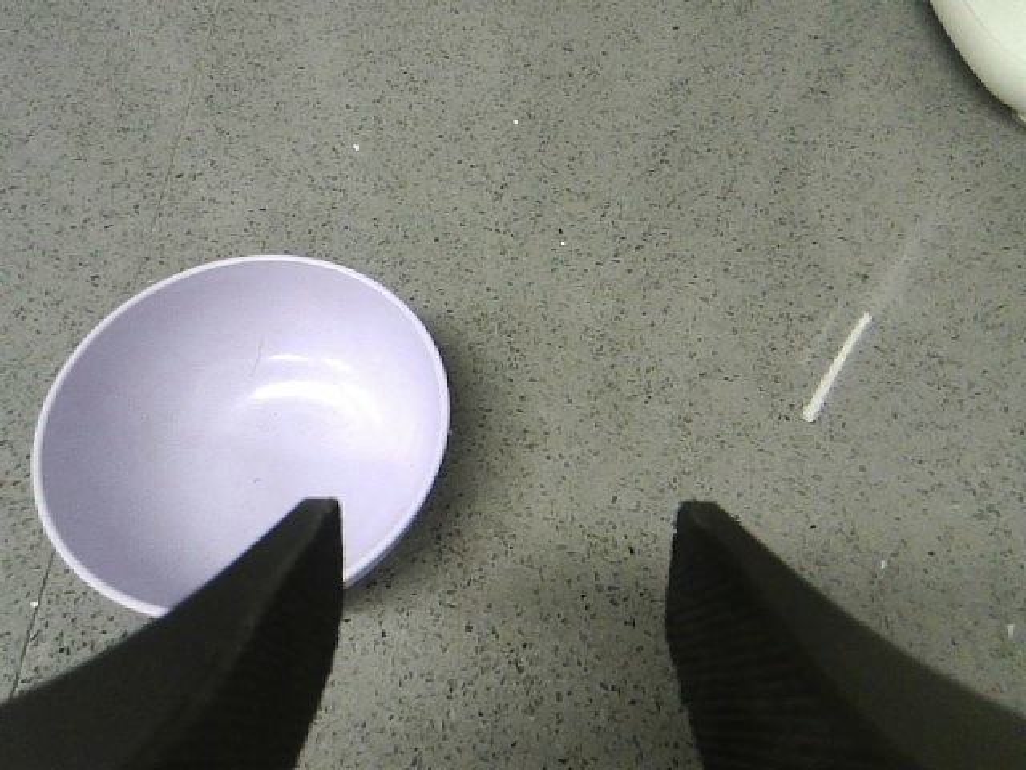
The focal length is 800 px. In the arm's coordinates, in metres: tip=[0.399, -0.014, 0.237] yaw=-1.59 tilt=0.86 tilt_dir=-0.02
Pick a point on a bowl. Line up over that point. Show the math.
Bowl: pixel (254, 385)
Where the gripper would land: (497, 690)
Gap right in the image ≈ -0.099 m
Gap up in the image ≈ 0.110 m
Image right, in the arm's axes = (cos(yaw), sin(yaw)) = (cos(-1.59), sin(-1.59)) = (-0.019, -1.000)
Image up, in the arm's axes = (-sin(yaw), cos(yaw)) = (1.000, -0.019)
Move = gap right * image right + gap up * image up = -0.099 * (-0.019, -1.000) + 0.110 * (1.000, -0.019) = (0.112, 0.097) m
Target = tip + move = (0.399, -0.014) + (0.112, 0.097) = (0.511, 0.083) m
Length of the move = sqrt(0.112^2 + 0.097^2) = 0.148 m
Lined up to begin with (within 0.02 m)? 0.148 >= 0.02, so no
